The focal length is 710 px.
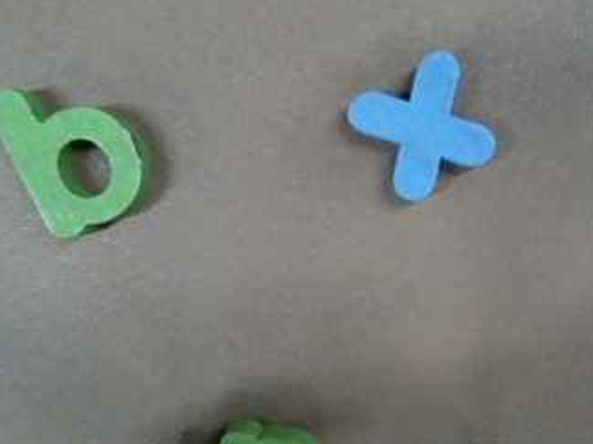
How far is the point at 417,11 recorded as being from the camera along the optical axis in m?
0.144

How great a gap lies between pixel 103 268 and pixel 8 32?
0.053 m

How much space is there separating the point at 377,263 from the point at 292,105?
1.47 inches

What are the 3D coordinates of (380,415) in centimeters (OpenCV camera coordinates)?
(1.8, 4.2, 15.2)

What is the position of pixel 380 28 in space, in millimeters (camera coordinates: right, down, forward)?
(17, -39, 145)

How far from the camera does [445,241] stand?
0.484ft

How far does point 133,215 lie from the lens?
0.154m

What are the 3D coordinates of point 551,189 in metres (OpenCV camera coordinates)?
(0.053, -0.007, 0.144)

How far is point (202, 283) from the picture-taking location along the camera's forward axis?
0.154 meters

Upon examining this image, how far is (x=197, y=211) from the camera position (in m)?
0.153

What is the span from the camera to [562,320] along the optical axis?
146 mm

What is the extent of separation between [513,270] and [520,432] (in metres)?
0.036

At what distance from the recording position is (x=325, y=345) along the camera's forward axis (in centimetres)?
15.2

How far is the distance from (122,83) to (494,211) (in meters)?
0.082

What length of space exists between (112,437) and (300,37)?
9.5cm

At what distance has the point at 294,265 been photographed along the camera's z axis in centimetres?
15.2

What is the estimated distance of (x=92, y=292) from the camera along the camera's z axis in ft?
0.515

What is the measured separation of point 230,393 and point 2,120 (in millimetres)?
73
